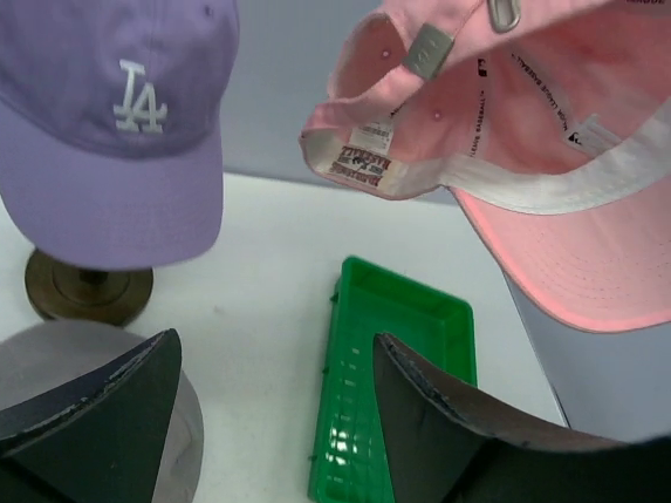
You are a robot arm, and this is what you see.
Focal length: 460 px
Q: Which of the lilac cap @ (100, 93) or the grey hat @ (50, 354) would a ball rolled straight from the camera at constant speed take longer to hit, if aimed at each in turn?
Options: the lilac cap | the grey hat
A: the grey hat
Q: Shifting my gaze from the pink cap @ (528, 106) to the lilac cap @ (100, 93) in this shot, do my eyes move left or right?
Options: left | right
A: left
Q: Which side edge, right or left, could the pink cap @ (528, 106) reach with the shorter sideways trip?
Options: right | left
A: right
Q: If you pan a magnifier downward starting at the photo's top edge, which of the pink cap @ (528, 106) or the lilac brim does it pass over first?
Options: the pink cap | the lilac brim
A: the pink cap
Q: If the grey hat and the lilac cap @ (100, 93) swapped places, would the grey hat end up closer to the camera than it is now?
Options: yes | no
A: yes
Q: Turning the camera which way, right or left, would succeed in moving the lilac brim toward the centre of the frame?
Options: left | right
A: left
